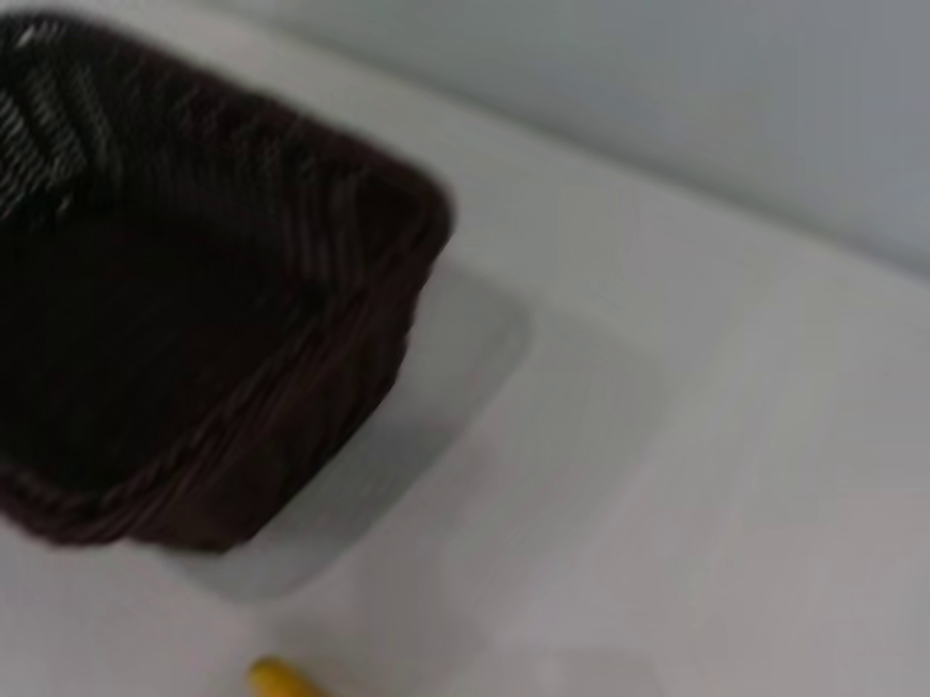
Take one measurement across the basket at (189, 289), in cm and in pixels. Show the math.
Physical size ≈ 20.4 cm
Edge pixels: (226, 80), (226, 549)
Size in pixels = 549 - 80 = 469 px
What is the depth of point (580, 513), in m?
0.37
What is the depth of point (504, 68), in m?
0.52
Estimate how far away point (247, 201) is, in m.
0.42
